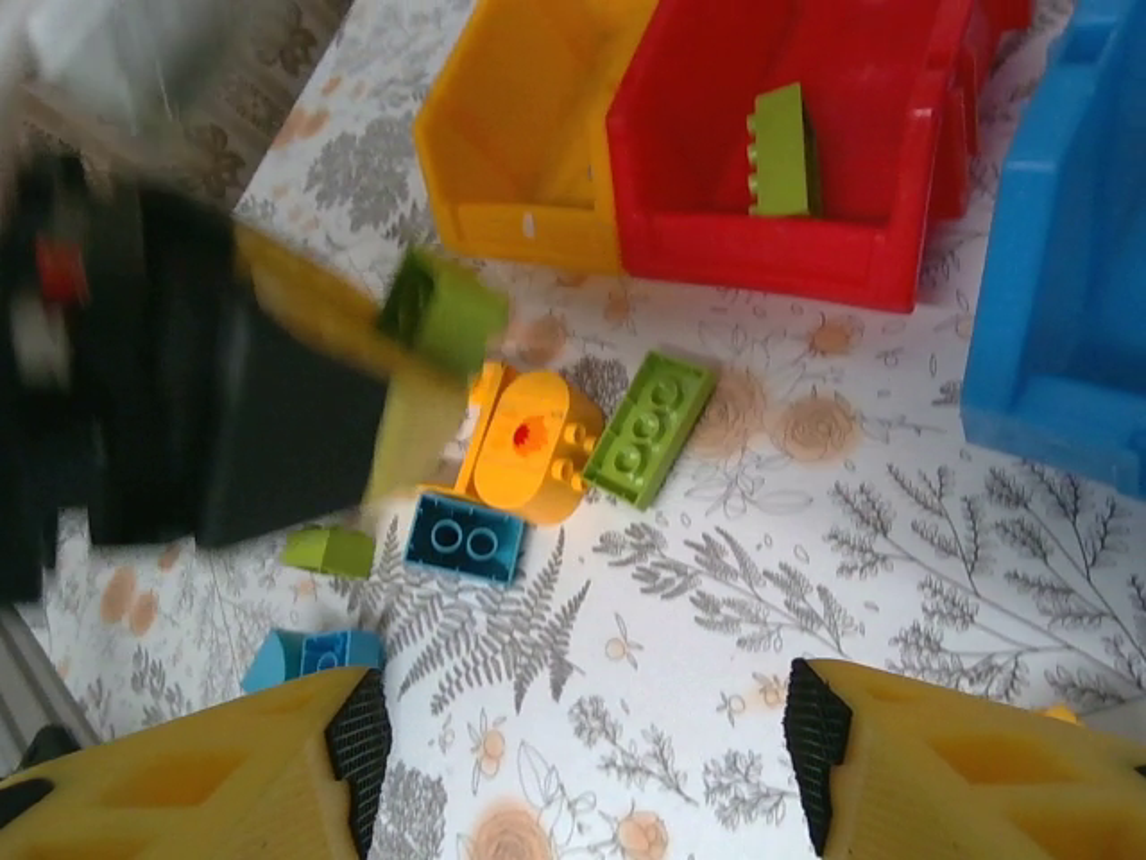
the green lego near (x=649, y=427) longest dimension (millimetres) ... 65
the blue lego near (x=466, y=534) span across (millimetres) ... 30
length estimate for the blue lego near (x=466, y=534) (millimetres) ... 49
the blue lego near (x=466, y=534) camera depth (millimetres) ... 311
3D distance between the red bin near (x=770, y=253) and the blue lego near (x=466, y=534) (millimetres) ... 173
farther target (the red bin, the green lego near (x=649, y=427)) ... green lego
